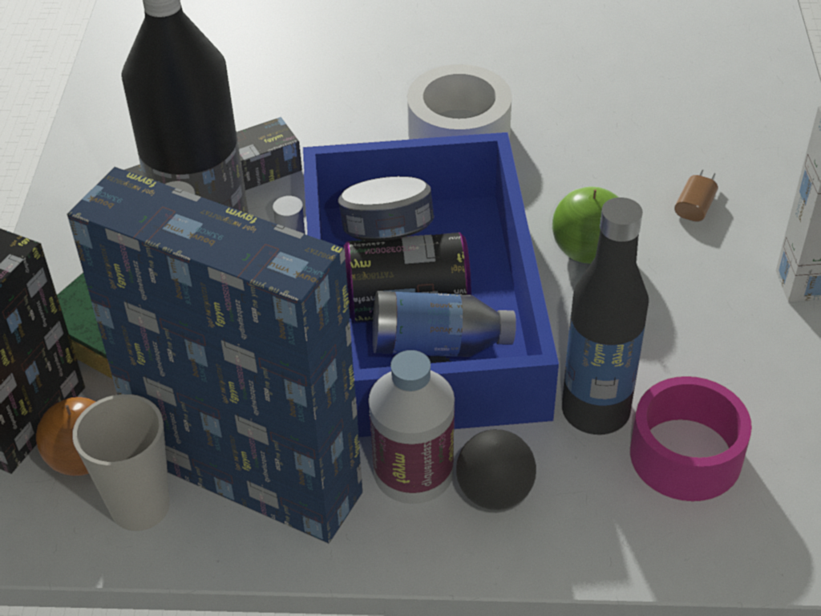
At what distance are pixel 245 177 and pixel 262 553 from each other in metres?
0.436

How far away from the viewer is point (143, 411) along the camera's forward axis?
1.038 meters

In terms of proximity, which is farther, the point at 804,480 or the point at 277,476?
the point at 804,480

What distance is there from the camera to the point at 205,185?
1.147 metres

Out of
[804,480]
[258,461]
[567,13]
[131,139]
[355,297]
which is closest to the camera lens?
[258,461]

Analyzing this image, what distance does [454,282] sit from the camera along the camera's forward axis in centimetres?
117.0

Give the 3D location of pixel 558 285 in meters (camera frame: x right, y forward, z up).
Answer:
(0.140, 1.250, 0.022)

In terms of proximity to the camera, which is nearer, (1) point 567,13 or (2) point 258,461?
(2) point 258,461

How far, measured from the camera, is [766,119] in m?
1.413

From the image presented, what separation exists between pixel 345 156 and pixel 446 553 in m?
0.421

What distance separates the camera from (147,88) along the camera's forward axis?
1.076m

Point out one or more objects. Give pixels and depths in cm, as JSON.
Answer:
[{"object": "cylinder", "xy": [289, 213], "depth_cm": 126.5}]

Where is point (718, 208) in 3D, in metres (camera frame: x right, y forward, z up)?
(0.307, 1.319, 0.100)

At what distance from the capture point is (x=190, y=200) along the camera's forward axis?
0.921 metres

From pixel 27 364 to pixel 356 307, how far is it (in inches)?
11.20

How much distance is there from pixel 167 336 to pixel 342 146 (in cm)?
38.1

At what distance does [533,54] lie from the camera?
1501 millimetres

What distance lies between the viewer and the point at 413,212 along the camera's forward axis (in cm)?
118.2
